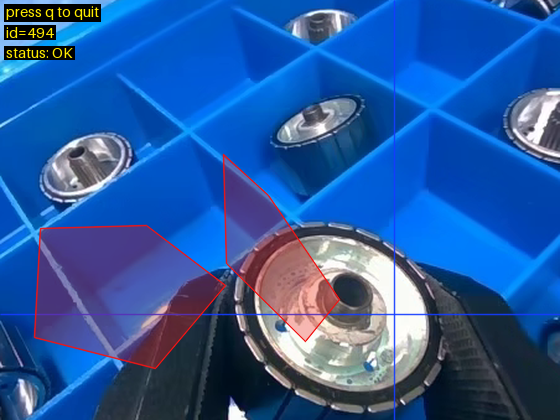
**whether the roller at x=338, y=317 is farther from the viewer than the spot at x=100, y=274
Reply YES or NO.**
NO

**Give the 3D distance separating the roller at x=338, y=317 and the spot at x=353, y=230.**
The Euclidean distance from the roller at x=338, y=317 to the spot at x=353, y=230 measures 20 mm.

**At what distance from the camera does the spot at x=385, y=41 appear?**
The distance between the lens and the spot at x=385, y=41 is 200 mm.

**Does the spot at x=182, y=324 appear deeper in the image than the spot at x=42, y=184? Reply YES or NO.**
NO

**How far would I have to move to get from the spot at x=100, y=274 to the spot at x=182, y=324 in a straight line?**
The segment joining the spot at x=100, y=274 and the spot at x=182, y=324 has a length of 102 mm.

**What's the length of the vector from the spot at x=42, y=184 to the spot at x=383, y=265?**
The real-world distance between the spot at x=42, y=184 and the spot at x=383, y=265 is approximately 130 mm.

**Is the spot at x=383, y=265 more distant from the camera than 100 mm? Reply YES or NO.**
NO

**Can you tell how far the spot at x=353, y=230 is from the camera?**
The spot at x=353, y=230 has a depth from the camera of 90 mm.

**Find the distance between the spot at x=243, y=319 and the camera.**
The distance from the camera to the spot at x=243, y=319 is 74 mm.

